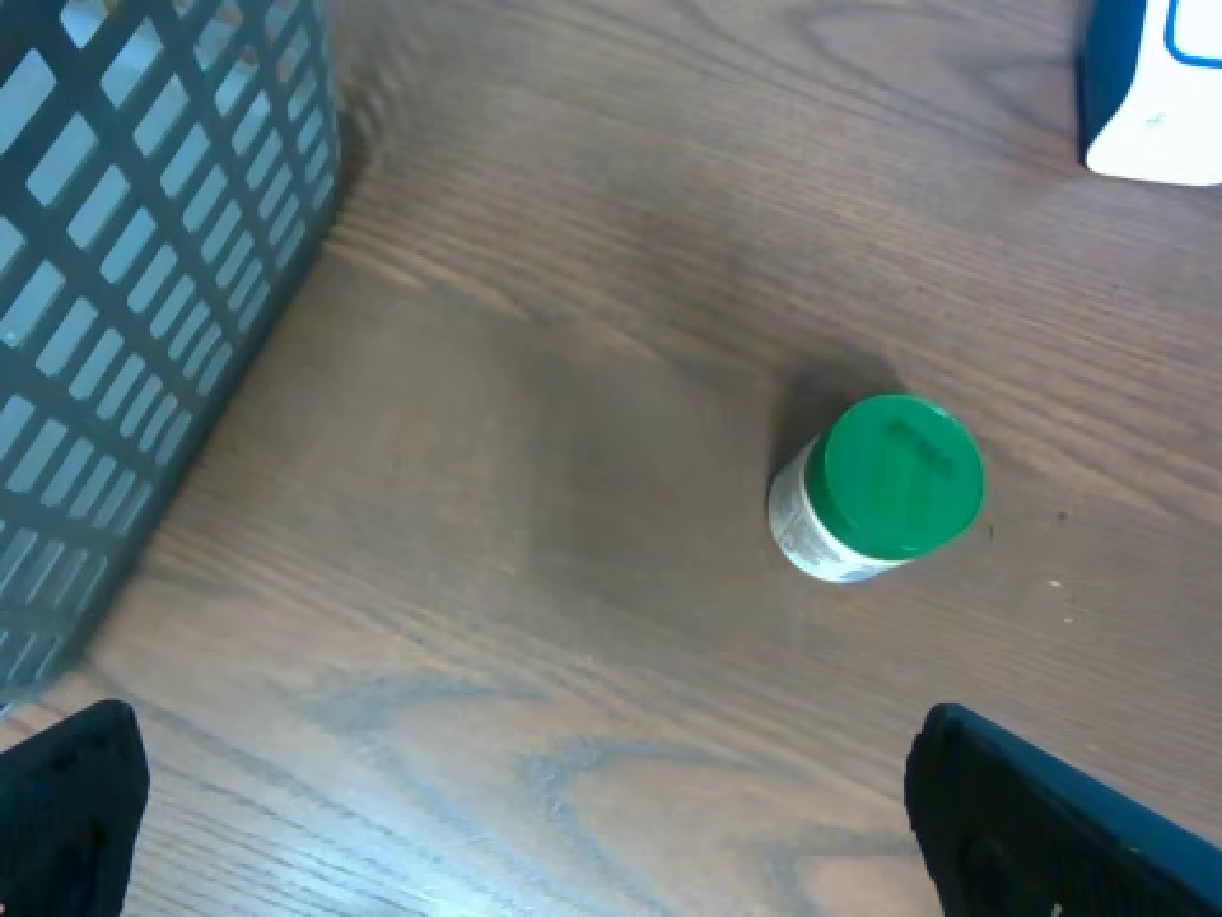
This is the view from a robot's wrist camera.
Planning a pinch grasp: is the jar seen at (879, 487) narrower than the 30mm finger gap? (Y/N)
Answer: N.
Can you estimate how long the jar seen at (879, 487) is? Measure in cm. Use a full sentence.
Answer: In the real world, the longest dimension of the jar seen at (879, 487) is about 9.8cm.
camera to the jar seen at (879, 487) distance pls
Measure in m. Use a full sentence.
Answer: Looking through the camera, the jar seen at (879, 487) is about 0.331m away.
